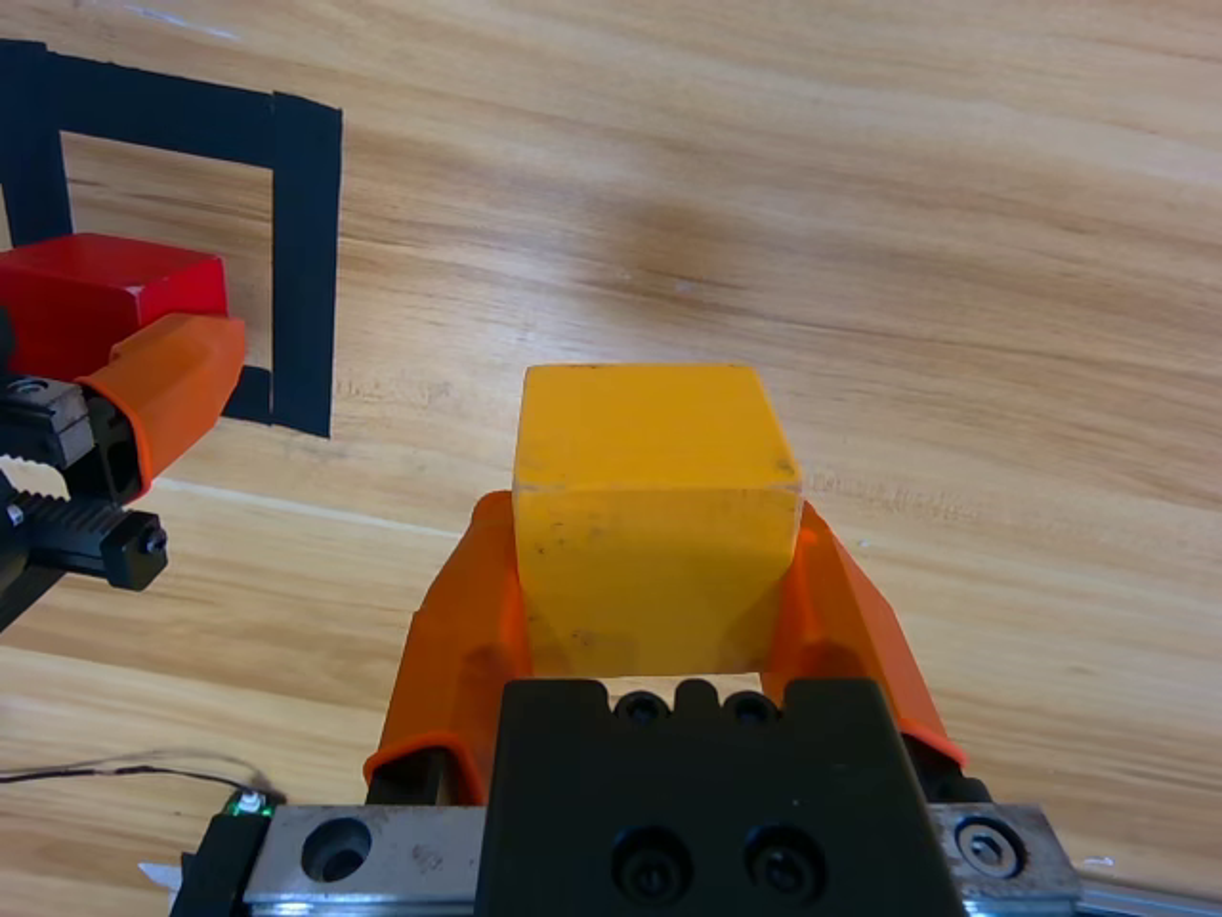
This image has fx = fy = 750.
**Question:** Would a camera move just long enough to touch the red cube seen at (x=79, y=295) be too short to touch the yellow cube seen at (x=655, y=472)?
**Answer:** No

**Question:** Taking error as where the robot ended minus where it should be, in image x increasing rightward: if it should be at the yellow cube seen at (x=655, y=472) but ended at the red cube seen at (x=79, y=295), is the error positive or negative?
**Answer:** Negative

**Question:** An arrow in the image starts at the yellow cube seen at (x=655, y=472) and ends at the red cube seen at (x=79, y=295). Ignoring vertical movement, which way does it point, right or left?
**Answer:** Left

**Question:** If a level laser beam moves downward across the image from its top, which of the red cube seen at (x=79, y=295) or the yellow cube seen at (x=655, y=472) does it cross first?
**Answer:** The red cube

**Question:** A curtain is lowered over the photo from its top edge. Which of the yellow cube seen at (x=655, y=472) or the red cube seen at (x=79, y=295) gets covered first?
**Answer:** The red cube

